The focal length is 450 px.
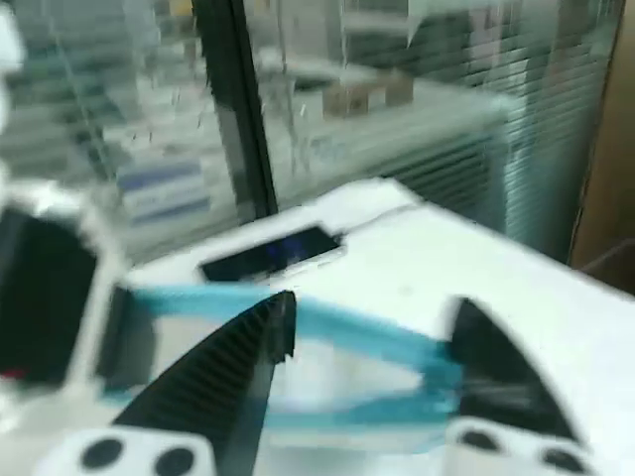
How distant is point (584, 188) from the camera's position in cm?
96.3

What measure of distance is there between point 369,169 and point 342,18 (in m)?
0.217

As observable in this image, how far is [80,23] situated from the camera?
17.50 inches

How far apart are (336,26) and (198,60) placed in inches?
6.98

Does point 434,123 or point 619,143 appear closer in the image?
point 434,123

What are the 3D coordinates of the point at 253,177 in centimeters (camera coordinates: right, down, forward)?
(-10.0, -8.3, 60.7)

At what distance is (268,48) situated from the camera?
1.758 feet

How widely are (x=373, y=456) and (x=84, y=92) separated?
46.0cm

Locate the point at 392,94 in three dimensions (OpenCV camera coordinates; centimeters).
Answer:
(9.5, -20.9, 65.2)

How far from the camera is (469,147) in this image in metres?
0.777

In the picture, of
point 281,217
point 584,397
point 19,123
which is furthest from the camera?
point 281,217

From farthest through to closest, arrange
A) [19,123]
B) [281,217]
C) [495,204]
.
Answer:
[495,204], [281,217], [19,123]

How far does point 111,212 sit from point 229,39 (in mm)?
259

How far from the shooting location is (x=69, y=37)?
44.9 centimetres

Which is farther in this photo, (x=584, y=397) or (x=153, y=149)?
(x=153, y=149)

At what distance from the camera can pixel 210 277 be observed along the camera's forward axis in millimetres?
510

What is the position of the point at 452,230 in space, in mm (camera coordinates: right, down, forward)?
(154, -9, 550)

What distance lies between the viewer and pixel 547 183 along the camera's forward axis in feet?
2.986

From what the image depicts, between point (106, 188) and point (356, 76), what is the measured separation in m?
0.354

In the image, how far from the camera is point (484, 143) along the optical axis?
2.585ft

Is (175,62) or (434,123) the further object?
(434,123)

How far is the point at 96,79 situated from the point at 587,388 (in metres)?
0.550

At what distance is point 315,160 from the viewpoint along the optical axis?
634 millimetres
